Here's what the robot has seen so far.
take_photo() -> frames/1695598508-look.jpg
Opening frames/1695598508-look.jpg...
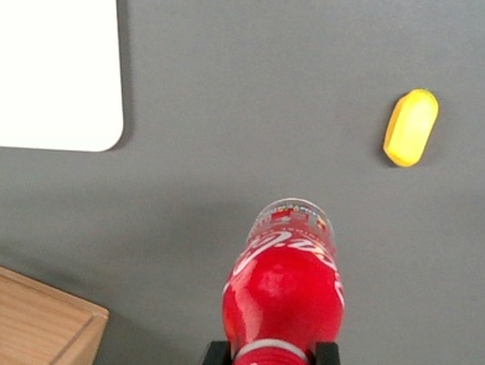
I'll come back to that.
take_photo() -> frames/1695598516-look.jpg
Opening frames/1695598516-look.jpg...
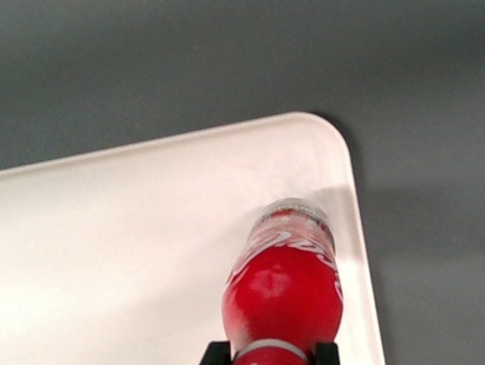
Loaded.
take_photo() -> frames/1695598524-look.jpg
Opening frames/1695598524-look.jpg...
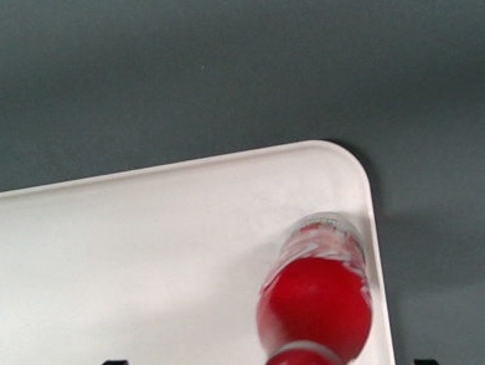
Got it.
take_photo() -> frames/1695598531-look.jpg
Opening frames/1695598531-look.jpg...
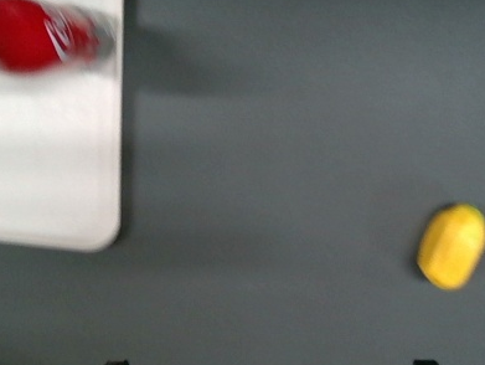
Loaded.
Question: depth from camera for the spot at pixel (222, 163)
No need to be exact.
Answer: 45 cm

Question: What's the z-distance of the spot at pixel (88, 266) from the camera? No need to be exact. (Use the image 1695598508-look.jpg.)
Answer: 62 cm

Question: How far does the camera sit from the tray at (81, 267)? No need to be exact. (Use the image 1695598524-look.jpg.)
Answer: 34 cm

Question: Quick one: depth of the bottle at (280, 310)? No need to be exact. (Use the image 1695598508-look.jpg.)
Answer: 16 cm

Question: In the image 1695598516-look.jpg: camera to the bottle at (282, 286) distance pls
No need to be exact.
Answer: 17 cm

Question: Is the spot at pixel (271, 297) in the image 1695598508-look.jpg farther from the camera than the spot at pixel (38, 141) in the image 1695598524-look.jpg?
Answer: No

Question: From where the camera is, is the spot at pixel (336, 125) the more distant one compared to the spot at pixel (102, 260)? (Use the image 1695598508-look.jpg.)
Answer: No

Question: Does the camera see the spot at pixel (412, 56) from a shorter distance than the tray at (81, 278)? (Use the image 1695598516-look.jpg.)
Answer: Yes

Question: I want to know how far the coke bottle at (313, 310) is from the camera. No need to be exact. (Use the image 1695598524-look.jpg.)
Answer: 18 cm

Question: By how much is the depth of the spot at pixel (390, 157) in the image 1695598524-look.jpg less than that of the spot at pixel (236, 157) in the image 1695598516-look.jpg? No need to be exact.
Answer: 5 cm

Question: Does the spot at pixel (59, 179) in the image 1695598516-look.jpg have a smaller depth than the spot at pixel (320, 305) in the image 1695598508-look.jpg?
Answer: No

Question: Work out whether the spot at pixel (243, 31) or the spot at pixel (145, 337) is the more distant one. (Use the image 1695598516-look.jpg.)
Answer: The spot at pixel (145, 337)

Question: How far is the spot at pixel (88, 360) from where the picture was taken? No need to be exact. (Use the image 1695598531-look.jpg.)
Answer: 52 cm

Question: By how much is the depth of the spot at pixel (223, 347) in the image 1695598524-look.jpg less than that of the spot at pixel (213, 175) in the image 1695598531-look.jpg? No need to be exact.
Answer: 13 cm

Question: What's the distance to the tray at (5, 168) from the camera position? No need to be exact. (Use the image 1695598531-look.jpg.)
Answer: 47 cm

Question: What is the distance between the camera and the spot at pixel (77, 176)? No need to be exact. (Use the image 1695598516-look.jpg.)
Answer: 37 cm

